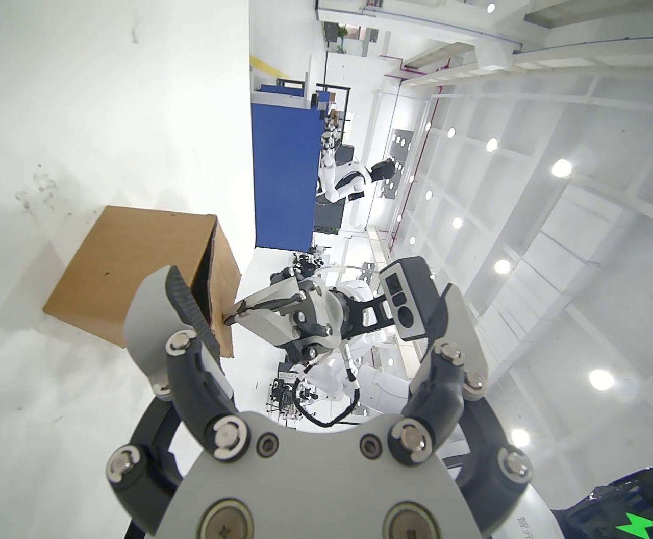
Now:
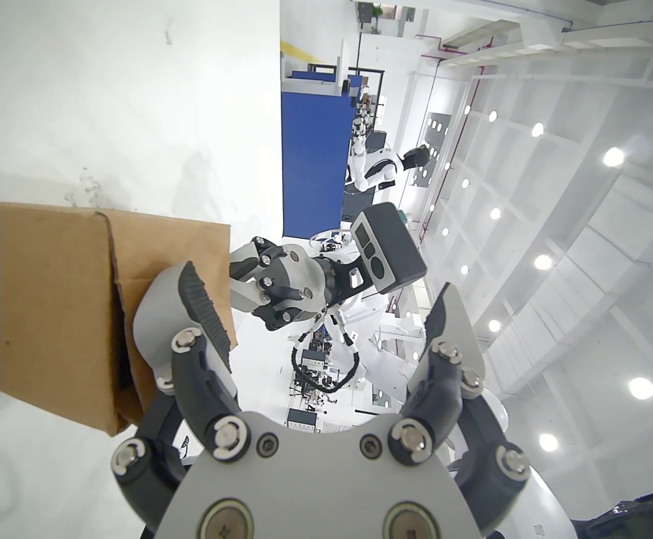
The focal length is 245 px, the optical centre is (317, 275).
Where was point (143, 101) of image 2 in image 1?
[105, 100]
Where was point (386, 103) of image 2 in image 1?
[353, 119]
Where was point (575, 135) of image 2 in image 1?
[526, 149]
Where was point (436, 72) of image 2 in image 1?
[399, 91]
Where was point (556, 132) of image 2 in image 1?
[509, 147]
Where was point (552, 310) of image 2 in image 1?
[513, 311]
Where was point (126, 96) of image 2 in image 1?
[87, 93]
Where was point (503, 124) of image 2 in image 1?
[461, 140]
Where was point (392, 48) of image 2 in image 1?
[357, 67]
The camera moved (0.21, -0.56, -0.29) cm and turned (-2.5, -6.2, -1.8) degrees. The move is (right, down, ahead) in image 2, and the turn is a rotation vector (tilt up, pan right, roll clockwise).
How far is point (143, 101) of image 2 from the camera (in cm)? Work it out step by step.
Match in image 1: (105, 100)
Lens distortion: too large to triangulate
Estimated depth ~ 16.2 cm
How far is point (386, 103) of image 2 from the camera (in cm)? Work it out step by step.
Match in image 1: (353, 119)
Lens distortion: small
With the camera's turn undone = (353, 119) rotated by (2.5, 6.2, 1.8) degrees = (388, 101)
Shift in x = 388 - 386 = 2 px, too small to triangulate
Estimated depth ~ 604.6 cm
